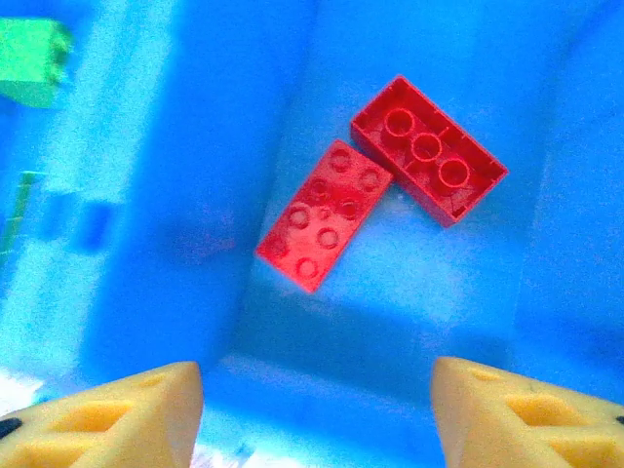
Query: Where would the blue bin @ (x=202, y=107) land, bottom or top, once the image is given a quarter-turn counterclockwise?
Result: bottom
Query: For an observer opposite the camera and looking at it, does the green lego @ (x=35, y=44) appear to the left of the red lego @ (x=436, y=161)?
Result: no
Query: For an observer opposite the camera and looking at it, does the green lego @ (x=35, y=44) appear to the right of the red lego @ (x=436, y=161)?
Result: yes
